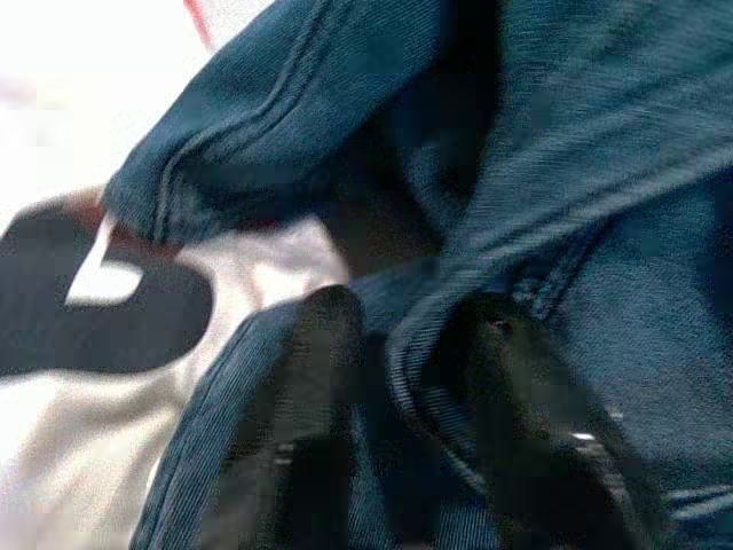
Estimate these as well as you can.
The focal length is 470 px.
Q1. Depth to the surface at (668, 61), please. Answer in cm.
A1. 7.0

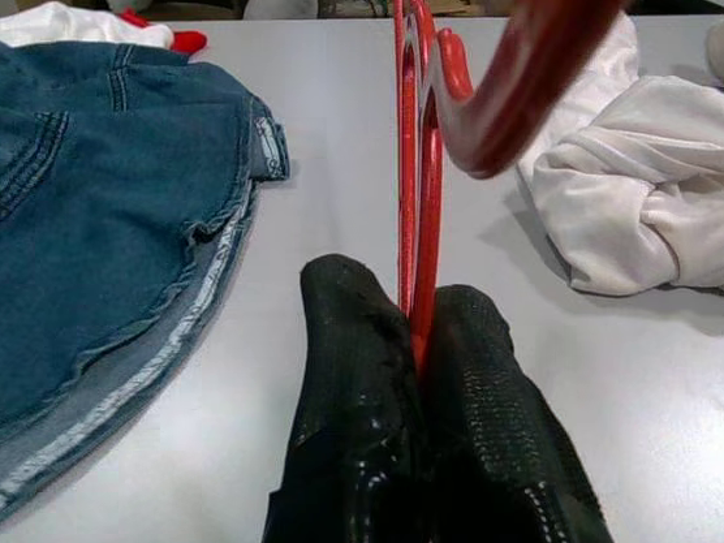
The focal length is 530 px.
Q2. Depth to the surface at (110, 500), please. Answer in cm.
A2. 18.6

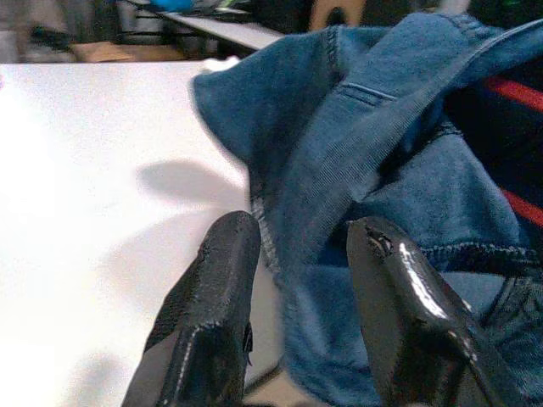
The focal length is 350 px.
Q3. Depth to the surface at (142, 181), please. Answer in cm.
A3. 35.1

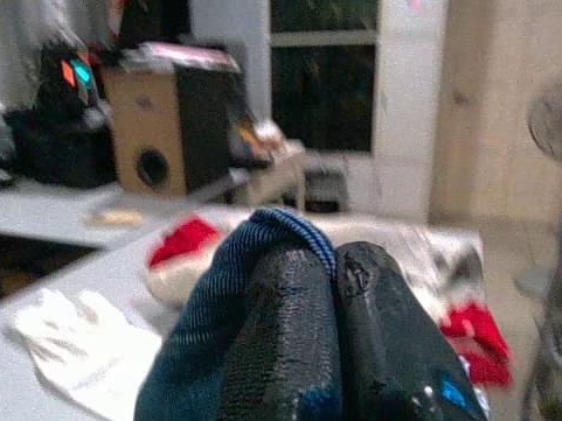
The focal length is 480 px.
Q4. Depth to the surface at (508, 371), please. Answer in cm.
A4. 55.5

